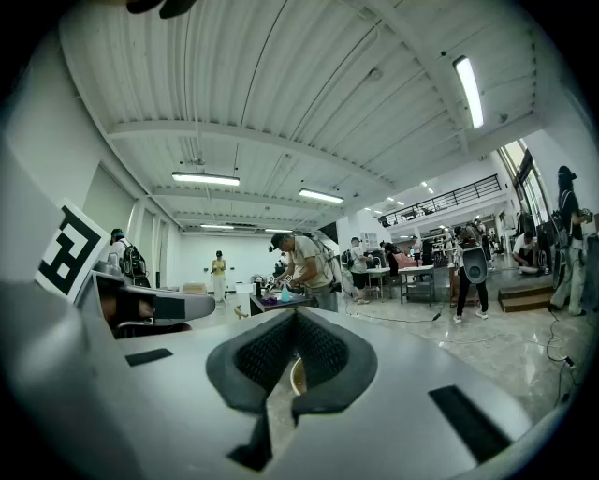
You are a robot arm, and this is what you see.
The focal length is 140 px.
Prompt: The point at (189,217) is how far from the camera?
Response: Maybe 3.78 m.

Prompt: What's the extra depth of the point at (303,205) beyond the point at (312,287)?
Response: The point at (303,205) is farther by 2.38 m.

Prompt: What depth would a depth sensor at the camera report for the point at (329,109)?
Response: It's 1.32 m away.

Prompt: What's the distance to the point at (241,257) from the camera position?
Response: Approximately 4.86 m.

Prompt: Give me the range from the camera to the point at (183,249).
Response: Roughly 4.26 m.

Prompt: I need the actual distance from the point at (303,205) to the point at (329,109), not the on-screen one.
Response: Approximately 2.66 m.

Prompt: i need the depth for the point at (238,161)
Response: The camera is 2.11 m from the point at (238,161).

